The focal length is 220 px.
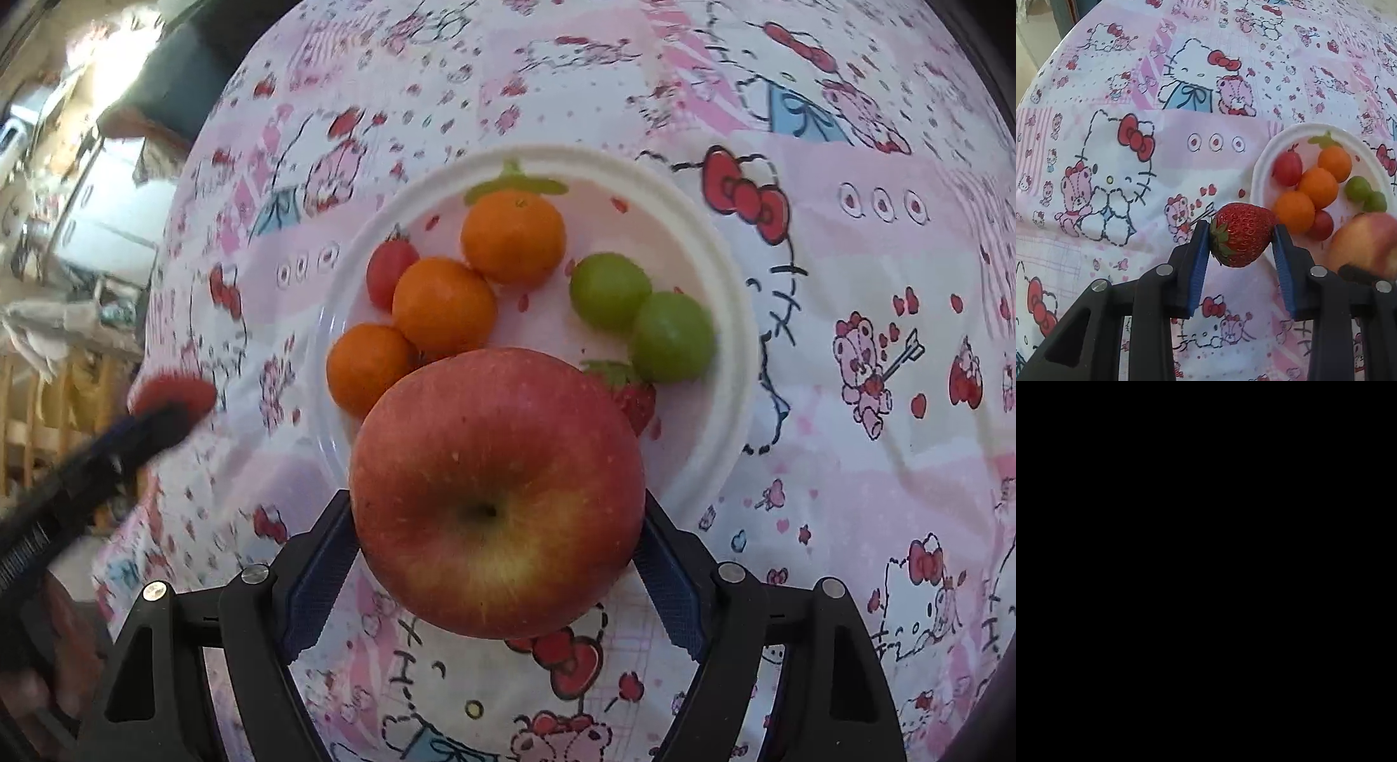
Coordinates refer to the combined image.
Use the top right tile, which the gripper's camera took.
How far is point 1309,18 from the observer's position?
307 millimetres

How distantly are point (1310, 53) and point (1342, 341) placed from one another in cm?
37.8

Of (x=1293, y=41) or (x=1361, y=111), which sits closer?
(x=1361, y=111)

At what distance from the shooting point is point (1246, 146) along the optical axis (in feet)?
0.719

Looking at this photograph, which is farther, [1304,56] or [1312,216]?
[1304,56]

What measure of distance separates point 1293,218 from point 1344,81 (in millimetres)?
257

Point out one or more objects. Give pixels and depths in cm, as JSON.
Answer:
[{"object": "apple", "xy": [1369, 246], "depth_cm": 14.1}, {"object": "white plate", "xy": [1261, 172], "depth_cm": 20.6}, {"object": "red strawberry", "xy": [1243, 239], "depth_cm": 11.1}]

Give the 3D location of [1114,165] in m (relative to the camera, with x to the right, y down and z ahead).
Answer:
(-0.088, -0.022, 0.200)

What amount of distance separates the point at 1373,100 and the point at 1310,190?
21.4 cm

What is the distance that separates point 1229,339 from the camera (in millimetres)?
167

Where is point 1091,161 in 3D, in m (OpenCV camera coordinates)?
(-0.114, -0.025, 0.195)

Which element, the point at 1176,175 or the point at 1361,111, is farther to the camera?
the point at 1361,111

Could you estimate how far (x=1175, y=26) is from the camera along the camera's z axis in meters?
0.249

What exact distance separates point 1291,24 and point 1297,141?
0.838ft

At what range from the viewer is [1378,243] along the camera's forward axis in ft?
0.456

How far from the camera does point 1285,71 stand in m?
0.258

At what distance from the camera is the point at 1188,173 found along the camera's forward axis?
0.706 feet

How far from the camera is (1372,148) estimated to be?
23.6cm
